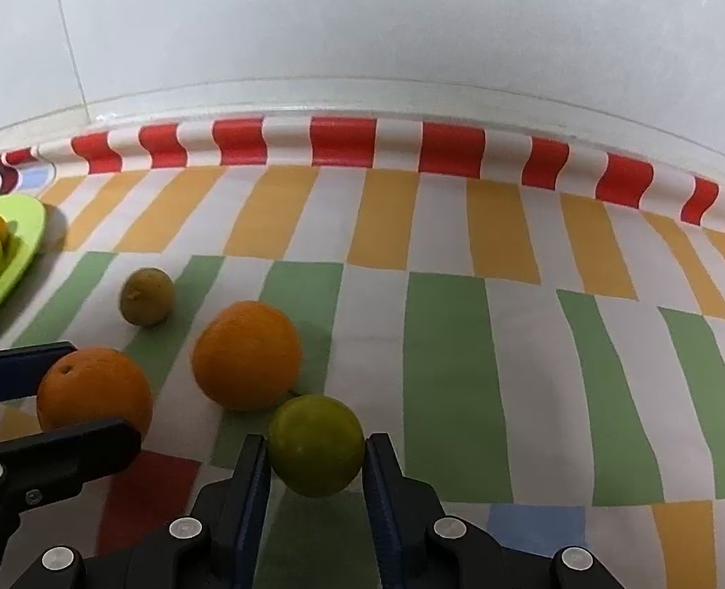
excess range of pixel x=371, y=208 relative to the green citrus located at x=315, y=445:
154 mm.
distance between the green citrus located at x=315, y=445 and the kitchen table located at x=448, y=340:
95 mm.
the kitchen table located at x=448, y=340 distance from lens:
183 mm.
3D distance between pixel x=602, y=254 and pixel x=268, y=130:
232 mm.
depth at pixel x=417, y=10:
238 mm.
